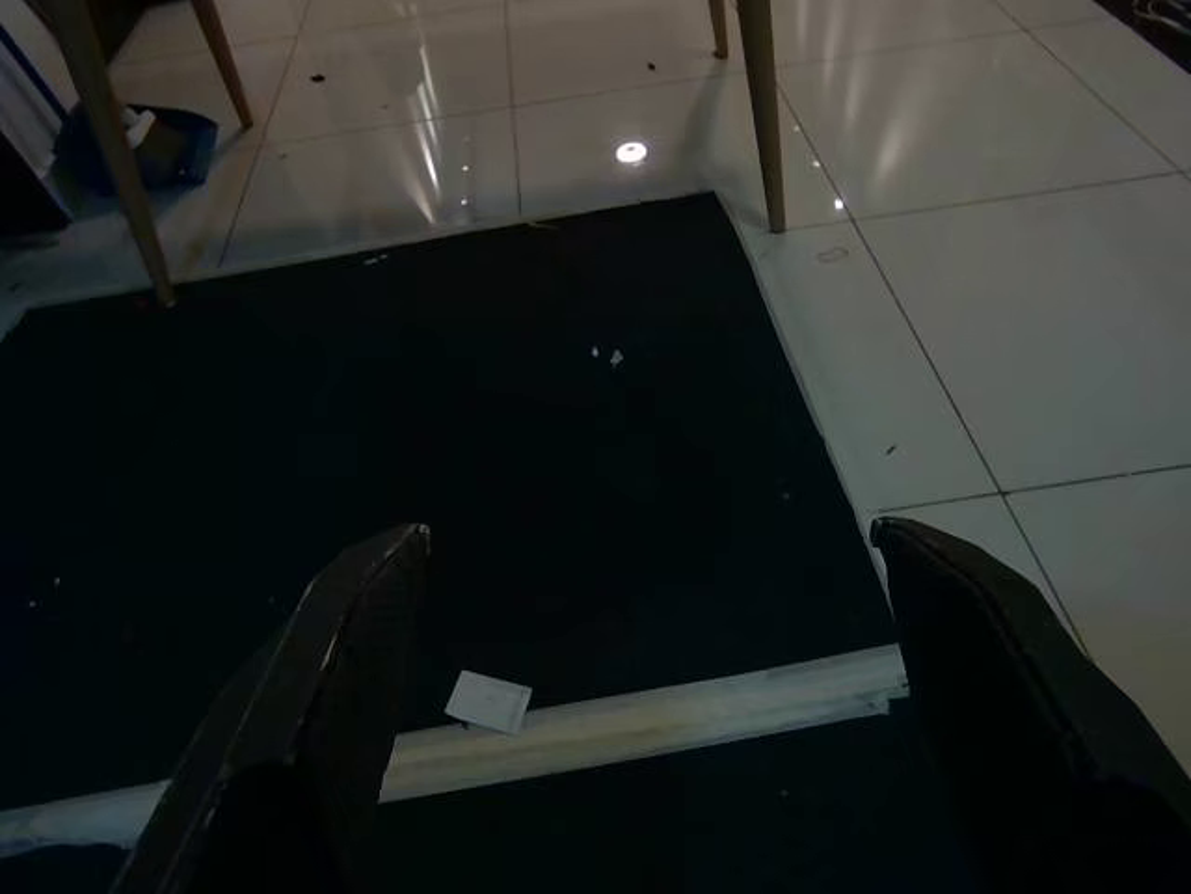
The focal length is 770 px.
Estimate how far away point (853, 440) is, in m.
1.006
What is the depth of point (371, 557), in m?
0.096
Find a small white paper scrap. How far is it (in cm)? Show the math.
Position in the image: (488, 703)
Endpoints: (452, 692), (526, 713)
Span in the image = sqrt((526 - 452)**2 + (713 - 692)**2) = 77 px
Actual span ~ 8.6 cm
Depth = focal length * actual span / span in the image = 770 * 8.6 / 77 = 86.0 cm
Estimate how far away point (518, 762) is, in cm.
79.6
